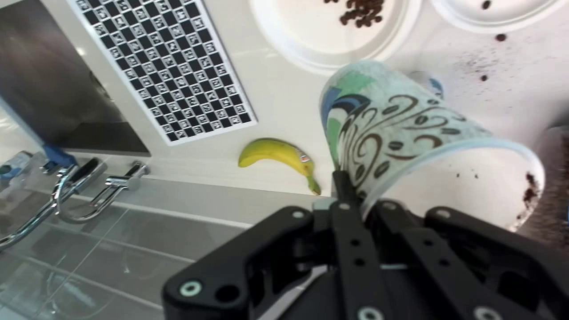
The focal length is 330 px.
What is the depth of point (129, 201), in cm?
93.1
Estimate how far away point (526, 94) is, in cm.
40.4
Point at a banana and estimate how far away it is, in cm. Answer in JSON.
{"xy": [275, 153], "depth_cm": 61.5}
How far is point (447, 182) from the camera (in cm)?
16.4
